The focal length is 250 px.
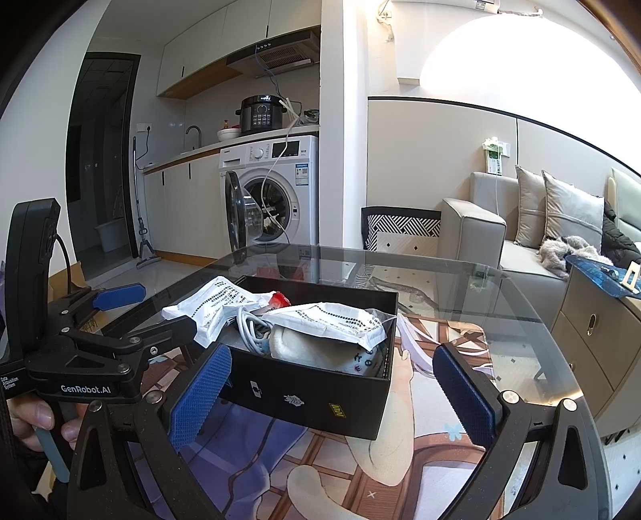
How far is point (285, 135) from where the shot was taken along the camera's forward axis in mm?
1115

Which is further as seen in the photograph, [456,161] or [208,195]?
[208,195]

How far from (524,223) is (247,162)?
5.161ft

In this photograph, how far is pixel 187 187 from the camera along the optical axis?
4.948 ft

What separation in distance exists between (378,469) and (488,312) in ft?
1.07

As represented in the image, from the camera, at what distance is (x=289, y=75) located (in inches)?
55.80

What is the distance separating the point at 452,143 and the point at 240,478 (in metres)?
1.74

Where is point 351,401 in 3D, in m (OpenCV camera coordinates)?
(0.012, 0.081, 0.145)

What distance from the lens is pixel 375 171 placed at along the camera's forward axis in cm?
152.6

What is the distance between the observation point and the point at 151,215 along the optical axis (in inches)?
69.99

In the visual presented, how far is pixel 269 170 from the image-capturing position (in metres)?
1.15

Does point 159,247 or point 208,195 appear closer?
point 208,195

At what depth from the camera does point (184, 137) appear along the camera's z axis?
1911mm

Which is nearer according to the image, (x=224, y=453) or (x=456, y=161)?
(x=224, y=453)

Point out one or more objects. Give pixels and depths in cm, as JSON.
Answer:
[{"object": "illustrated mat", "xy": [405, 471], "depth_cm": 13.1}]

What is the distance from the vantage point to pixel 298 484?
124 millimetres

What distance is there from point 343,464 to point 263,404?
0.263 feet

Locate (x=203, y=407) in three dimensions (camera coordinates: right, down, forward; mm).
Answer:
(-46, 47, 70)
